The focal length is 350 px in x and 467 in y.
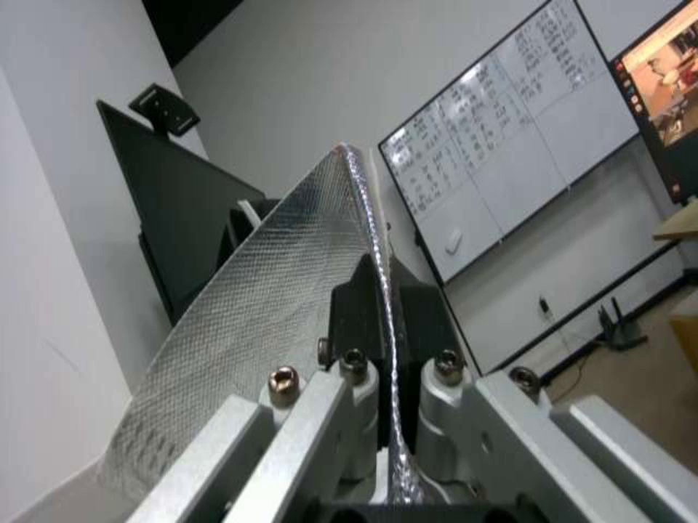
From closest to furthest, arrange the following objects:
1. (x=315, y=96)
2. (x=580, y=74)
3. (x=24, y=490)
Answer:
(x=24, y=490) → (x=580, y=74) → (x=315, y=96)

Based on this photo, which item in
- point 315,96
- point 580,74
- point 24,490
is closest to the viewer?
point 24,490

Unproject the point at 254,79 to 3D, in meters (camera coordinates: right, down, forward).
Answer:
(-0.805, -1.143, 2.888)

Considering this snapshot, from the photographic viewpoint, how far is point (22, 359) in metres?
0.839

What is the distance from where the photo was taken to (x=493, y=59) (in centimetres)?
233.1

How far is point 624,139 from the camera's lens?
2.252 m

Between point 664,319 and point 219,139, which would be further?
point 219,139

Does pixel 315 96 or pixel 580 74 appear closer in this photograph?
pixel 580 74

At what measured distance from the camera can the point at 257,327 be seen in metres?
0.181

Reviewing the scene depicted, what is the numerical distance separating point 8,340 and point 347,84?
2.403 m

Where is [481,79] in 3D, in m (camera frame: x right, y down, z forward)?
(0.860, -0.927, 2.344)

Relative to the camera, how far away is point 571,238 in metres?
2.632

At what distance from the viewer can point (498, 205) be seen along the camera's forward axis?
2.349m

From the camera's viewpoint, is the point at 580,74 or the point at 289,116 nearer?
the point at 580,74

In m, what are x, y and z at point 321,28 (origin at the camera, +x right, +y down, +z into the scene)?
(-0.243, -1.412, 2.799)

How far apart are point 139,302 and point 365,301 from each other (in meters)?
1.007

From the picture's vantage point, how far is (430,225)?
2.407 metres

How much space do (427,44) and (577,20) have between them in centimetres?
97.9

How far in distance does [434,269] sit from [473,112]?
83.1cm

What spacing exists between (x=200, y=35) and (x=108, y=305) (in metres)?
2.717

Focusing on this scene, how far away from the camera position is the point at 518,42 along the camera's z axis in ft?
7.573

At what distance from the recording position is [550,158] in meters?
2.304

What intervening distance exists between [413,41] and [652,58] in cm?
198.0
